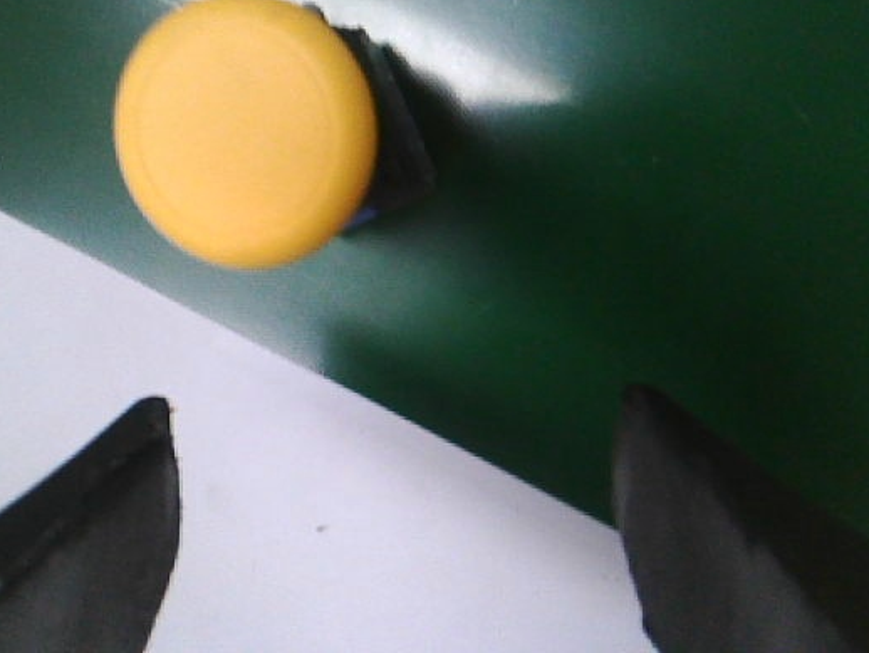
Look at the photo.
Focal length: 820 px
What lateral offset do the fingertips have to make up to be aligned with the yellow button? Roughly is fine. Left: 1 inch
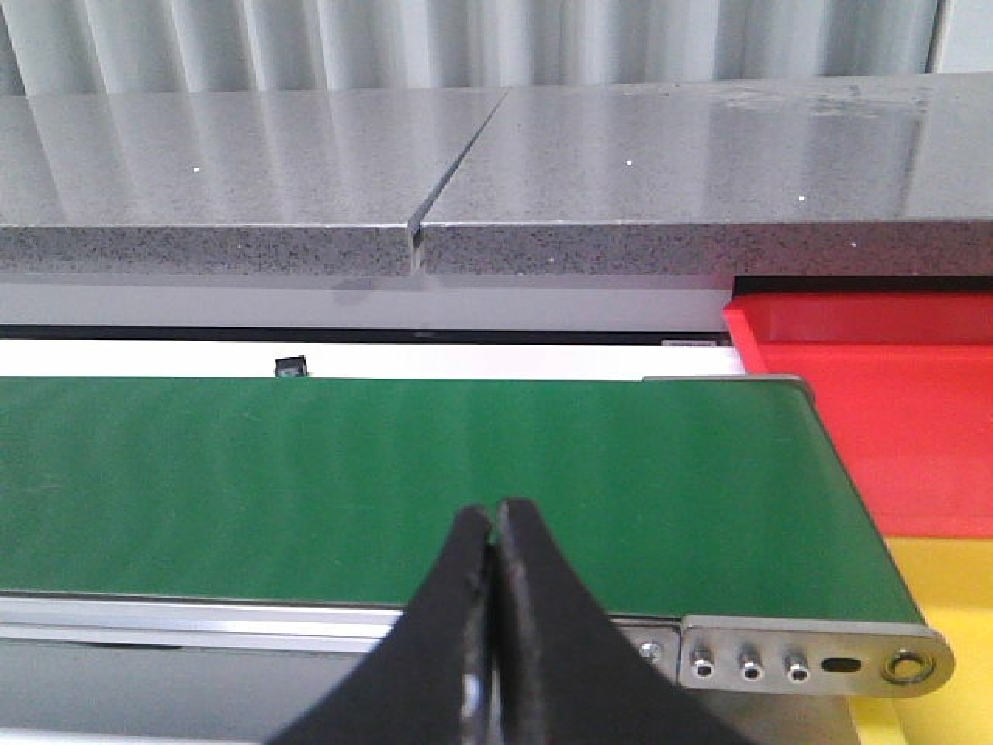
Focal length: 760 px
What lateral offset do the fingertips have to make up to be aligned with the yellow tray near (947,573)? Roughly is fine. Right: 7 inches
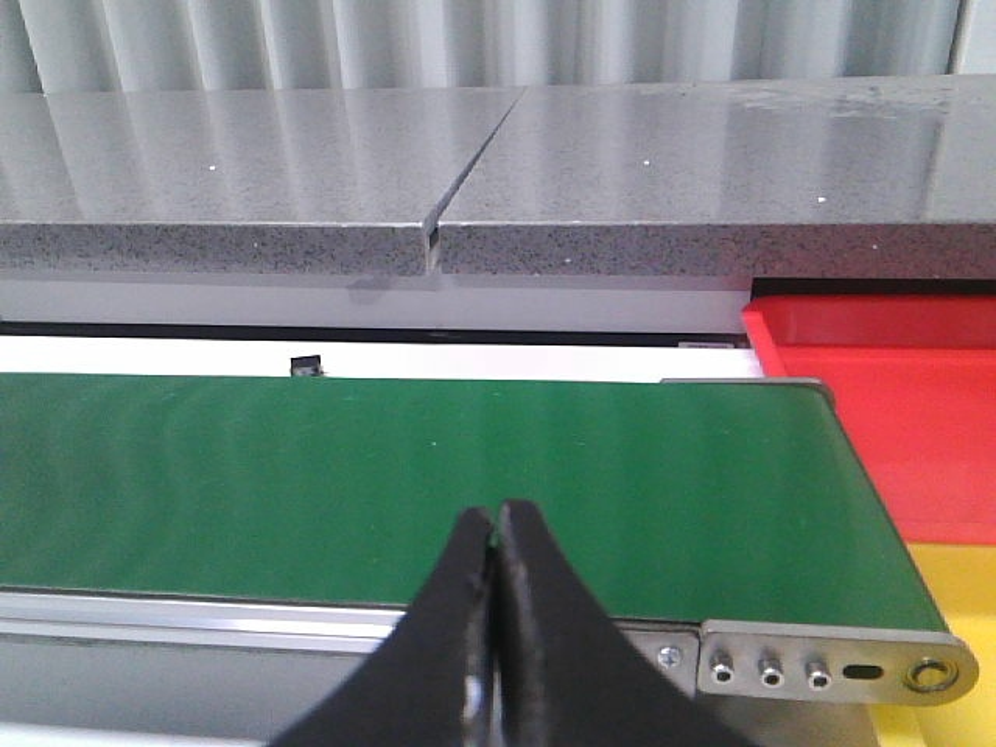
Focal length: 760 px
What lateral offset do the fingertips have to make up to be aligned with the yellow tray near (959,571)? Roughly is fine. Right: 7 inches
